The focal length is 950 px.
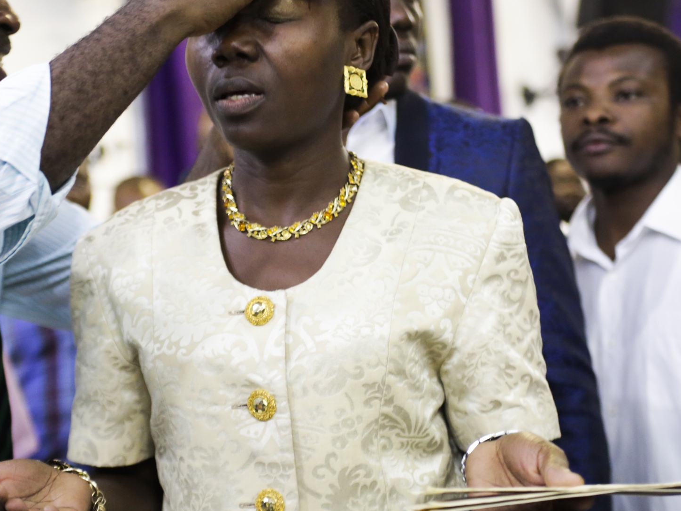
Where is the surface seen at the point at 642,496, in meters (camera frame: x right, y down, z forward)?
(0.65, 0.52, 2.07)

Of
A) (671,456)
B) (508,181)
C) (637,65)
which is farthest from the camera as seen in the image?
(637,65)

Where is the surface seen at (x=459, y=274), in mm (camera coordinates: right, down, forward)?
(154, 24, 1240)

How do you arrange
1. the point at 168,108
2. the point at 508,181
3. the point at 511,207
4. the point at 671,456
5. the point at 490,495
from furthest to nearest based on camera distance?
the point at 168,108 → the point at 671,456 → the point at 508,181 → the point at 511,207 → the point at 490,495

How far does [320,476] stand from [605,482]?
2.24 ft

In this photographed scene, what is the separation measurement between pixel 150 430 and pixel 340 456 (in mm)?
322

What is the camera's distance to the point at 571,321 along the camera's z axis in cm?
174

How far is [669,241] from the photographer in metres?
2.24

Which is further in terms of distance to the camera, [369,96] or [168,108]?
[168,108]

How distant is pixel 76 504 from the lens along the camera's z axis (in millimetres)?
1252

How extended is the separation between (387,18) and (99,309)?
60 cm

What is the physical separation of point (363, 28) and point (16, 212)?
55 cm

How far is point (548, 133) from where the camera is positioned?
7.89 meters

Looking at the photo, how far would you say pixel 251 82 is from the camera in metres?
1.24

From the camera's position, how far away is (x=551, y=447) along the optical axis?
1146 millimetres

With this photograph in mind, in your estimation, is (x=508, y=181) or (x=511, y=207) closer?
(x=511, y=207)

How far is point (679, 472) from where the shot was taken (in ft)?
6.79

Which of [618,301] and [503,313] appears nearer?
[503,313]

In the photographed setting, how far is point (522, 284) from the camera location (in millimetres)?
1274

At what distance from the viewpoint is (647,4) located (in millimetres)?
7222

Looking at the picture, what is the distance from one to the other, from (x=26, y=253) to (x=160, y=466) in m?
0.59

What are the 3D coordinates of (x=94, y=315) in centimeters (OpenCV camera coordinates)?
(-35, 8, 132)

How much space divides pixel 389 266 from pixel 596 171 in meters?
1.31
